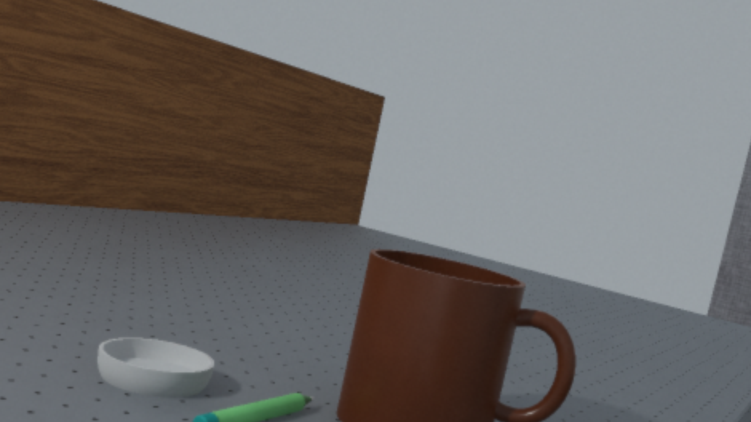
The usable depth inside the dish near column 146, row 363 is 1.1 cm.
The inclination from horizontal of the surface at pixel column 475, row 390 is 90°.
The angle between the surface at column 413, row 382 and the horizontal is 90°.
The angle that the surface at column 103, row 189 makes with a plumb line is 0°.
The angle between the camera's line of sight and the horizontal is 4°.
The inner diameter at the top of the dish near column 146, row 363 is 6.0 cm.
